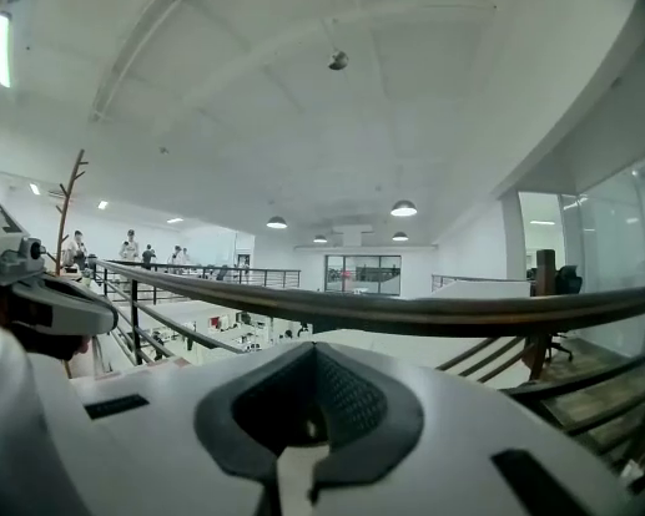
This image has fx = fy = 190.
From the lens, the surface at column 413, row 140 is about 2.96 m away.
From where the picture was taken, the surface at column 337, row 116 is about 2.65 m away.
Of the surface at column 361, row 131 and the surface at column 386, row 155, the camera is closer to the surface at column 361, row 131.
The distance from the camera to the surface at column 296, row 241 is 6.74 m.
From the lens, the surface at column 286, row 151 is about 3.45 m away.
